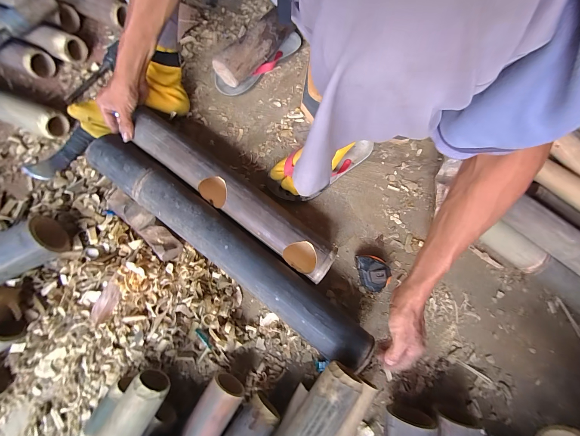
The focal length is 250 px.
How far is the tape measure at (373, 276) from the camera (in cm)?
51.2
